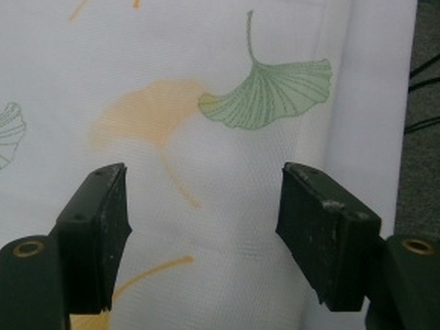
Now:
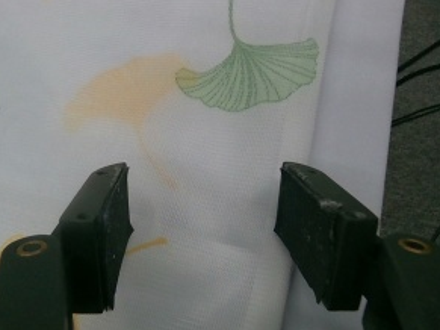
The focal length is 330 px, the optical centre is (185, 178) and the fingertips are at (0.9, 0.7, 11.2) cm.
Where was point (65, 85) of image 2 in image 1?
[89, 104]
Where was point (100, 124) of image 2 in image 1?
[124, 143]
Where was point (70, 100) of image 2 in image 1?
[94, 119]
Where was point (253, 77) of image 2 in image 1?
[271, 95]
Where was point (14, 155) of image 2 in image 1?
[41, 170]
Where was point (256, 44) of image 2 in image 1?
[273, 64]
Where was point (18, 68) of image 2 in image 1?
[43, 86]
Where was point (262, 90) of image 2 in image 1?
[279, 106]
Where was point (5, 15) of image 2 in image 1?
[29, 35]
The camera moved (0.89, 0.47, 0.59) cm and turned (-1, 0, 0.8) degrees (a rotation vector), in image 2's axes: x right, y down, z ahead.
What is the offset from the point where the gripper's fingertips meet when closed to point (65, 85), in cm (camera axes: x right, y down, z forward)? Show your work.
In image 1: (89, 104)
Lens distortion: small
With the camera's turn undone = (89, 104) rotated by (1, 0, -0.8) degrees = (88, 99)
Shift in x = 88 - 65 = 23 px
Pixels from centre = 88 - 185 = -97 px
Depth = (focal length · move right - pixels from centre · move ahead) / shift = (330 · 0.89 - (-97) · 0.59) / 23 = (293.7 - (-57.23)) / 23 = 350.93 / 23 = 15.3 cm
Right of the camera = (x - centre x) · depth / focal length = (65 - 185) · 15.3 / 330 = -5.6 cm
Down from the camera = (y - centre y) · depth / focal length = (85 - 178) · 15.3 / 330 = -4.3 cm
From the fingertips = (right, down, depth) - fingertips = (-5.6, -4.3, 15.3) - (0.9, 0.7, 11.2) = (-6.5, -5.0, 4.1) cm
Would closing now pinch that exact spot? no
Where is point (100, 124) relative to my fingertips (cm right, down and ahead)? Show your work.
In image 1: (124, 143)
Lens distortion: small
With the camera's turn undone = (124, 143) rotated by (1, 0, -0.8) degrees = (123, 138)
Shift in x = 123 - 100 = 23 px
Pixels from centre = 123 - 185 = -62 px
Depth = (focal length · move right - pixels from centre · move ahead) / shift = (330 · 0.89 - (-62) · 0.59) / 23 = (293.7 - (-36.58)) / 23 = 330.28 / 23 = 14.4 cm
Right of the camera = (x - centre x) · depth / focal length = (100 - 185) · 14.4 / 330 = -3.7 cm
Down from the camera = (y - centre y) · depth / focal length = (124 - 178) · 14.4 / 330 = -2.4 cm
From the fingertips = (right, down, depth) - fingertips = (-3.7, -2.4, 14.4) - (0.9, 0.7, 11.2) = (-4.6, -3.1, 3.2) cm
Would closing now pinch that exact spot? no
